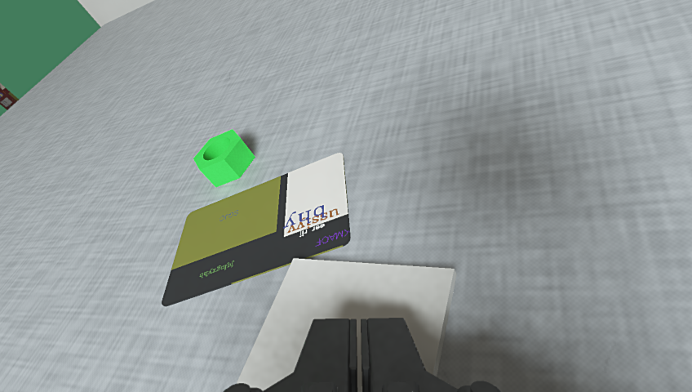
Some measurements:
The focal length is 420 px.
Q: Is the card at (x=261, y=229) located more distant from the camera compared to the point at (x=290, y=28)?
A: no
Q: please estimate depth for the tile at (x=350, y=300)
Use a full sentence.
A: Along the camera's viewing axis, the tile at (x=350, y=300) is 13.2 cm out.
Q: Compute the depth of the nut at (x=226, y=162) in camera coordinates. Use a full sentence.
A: The nut at (x=226, y=162) has a depth from the camera of 20.7 cm.
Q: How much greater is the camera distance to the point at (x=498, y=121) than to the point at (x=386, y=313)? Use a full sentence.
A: Along the optical axis, the point at (x=498, y=121) is offset behind the point at (x=386, y=313) by 3.8 cm.
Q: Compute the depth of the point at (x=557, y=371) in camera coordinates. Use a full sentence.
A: From the lens, the point at (x=557, y=371) is about 9.8 cm away.
